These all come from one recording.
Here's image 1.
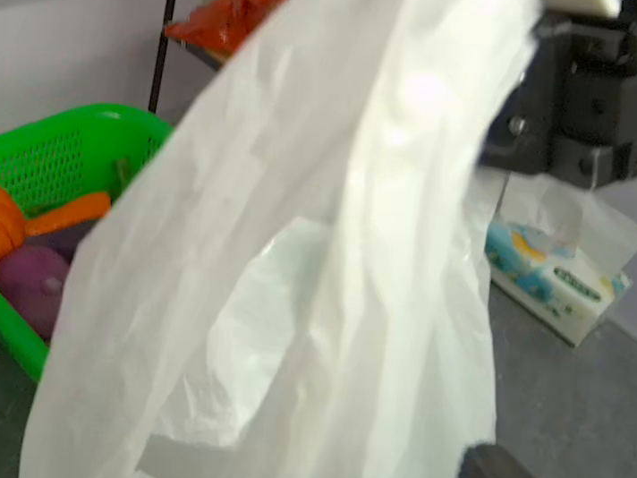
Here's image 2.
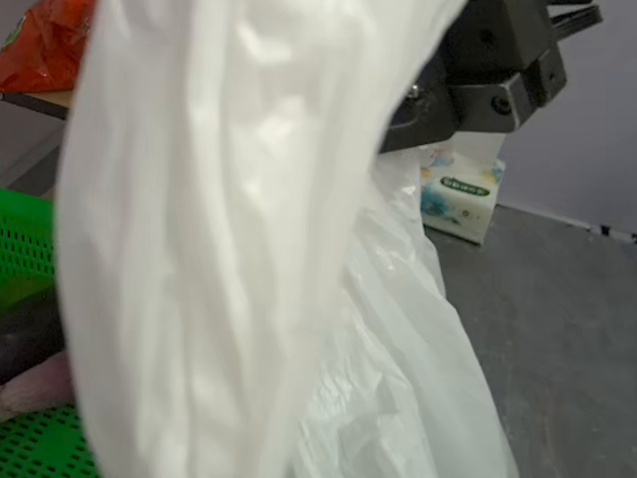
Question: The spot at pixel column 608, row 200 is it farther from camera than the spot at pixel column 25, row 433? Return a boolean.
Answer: True

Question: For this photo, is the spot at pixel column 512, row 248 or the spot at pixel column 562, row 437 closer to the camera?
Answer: The spot at pixel column 562, row 437

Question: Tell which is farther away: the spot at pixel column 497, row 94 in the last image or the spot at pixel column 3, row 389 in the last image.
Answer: The spot at pixel column 3, row 389 in the last image

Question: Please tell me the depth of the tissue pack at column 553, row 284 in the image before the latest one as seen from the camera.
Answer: 69.4 cm

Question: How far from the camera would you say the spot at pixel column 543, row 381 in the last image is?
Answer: 56.5 cm

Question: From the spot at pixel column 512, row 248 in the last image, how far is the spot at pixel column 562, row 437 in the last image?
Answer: 20.2 cm

